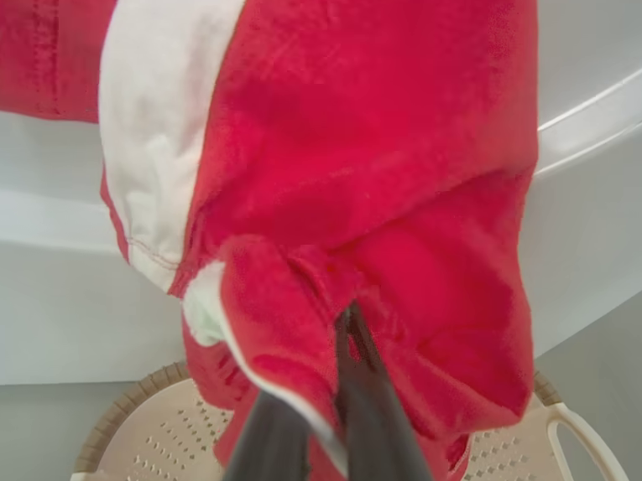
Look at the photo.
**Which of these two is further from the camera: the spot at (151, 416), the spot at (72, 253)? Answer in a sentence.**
The spot at (151, 416) is deeper.

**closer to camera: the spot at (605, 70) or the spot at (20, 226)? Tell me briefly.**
the spot at (605, 70)

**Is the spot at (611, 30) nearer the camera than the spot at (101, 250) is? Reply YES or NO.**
YES

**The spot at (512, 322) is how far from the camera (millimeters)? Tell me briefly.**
125 mm from the camera.

